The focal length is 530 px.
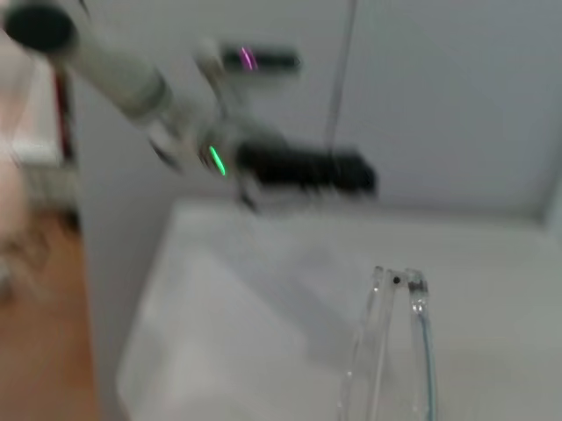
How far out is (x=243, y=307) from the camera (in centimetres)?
56.5

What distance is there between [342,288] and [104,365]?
0.56 metres

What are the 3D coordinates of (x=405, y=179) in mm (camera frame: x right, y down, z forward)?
(192, -53, 866)

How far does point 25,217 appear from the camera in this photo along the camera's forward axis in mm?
1833

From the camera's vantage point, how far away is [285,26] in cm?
75.1

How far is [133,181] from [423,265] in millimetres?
437

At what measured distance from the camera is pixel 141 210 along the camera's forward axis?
32.25 inches

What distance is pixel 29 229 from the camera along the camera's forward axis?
1783 mm

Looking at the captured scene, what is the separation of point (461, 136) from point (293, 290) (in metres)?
0.41

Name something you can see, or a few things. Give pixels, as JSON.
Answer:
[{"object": "glasses", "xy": [428, 351]}]

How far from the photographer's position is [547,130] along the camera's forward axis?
0.83 metres

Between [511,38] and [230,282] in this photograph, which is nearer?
[230,282]

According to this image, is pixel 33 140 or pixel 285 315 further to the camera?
pixel 33 140

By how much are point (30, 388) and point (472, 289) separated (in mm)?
1034

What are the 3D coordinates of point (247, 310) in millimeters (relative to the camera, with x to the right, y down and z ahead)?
(-42, 104, 561)

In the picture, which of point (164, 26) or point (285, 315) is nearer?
point (285, 315)

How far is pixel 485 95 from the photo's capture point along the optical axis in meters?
0.81

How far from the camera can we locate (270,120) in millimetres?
818
